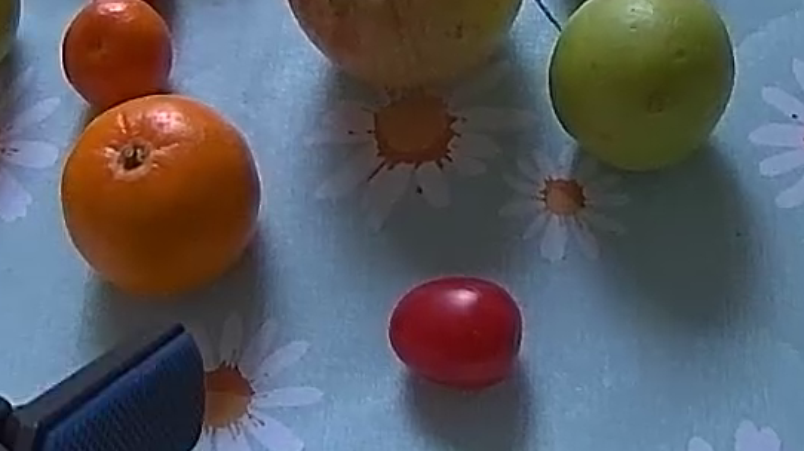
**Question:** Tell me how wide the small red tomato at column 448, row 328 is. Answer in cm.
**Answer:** ~3.5 cm

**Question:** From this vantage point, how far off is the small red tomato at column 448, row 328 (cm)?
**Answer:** ~28.2 cm

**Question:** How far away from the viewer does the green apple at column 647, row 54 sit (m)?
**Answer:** ~0.300 m

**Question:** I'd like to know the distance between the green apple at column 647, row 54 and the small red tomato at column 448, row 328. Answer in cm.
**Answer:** ~9.1 cm

